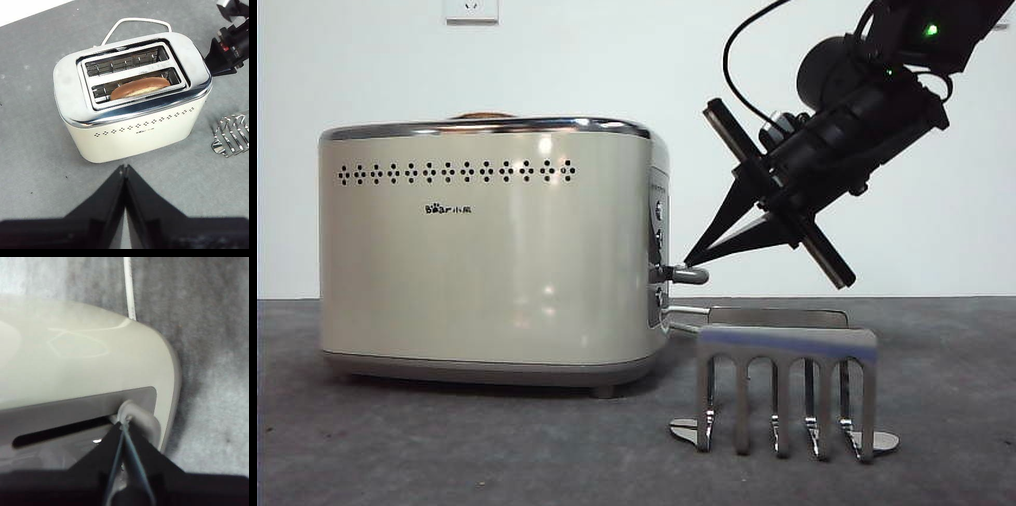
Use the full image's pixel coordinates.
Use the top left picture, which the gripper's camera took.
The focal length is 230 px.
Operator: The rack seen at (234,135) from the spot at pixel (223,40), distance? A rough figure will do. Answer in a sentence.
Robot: The estimated distance from the spot at pixel (223,40) to the rack seen at (234,135) is 20 cm.
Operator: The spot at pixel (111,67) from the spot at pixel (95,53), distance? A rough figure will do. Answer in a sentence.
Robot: The estimated distance from the spot at pixel (95,53) to the spot at pixel (111,67) is 4 cm.
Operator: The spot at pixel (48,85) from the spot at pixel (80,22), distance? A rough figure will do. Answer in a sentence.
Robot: The estimated distance from the spot at pixel (80,22) to the spot at pixel (48,85) is 24 cm.
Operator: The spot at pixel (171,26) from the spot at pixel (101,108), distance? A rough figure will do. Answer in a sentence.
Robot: The estimated distance from the spot at pixel (101,108) to the spot at pixel (171,26) is 47 cm.
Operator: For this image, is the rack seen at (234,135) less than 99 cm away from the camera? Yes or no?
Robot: yes
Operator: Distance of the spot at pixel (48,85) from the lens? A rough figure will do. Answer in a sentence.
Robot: The distance from the camera to the spot at pixel (48,85) is 61 cm.
